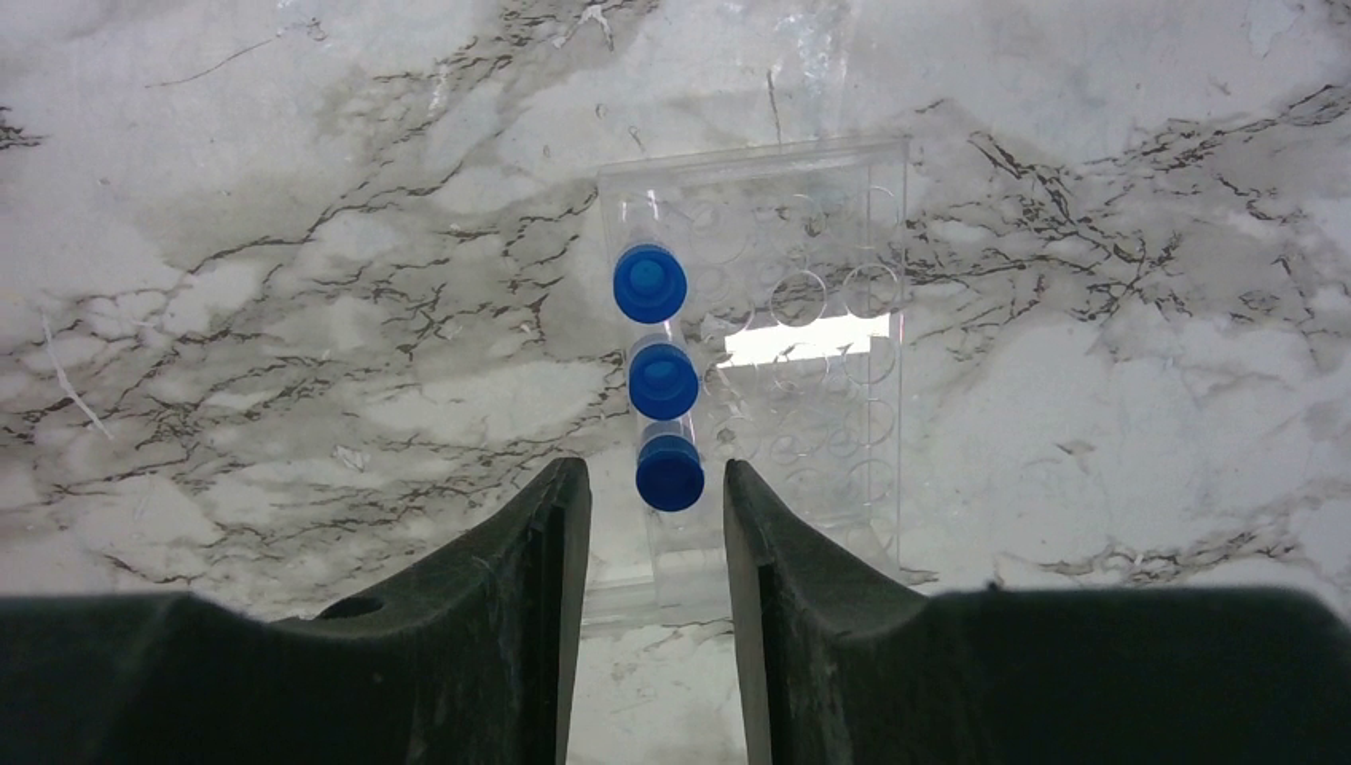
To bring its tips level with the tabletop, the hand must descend 7.2 cm.
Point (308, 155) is 0.0 cm above the tabletop.
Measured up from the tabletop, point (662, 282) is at 7.3 cm.
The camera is 20.4 cm above the tabletop.
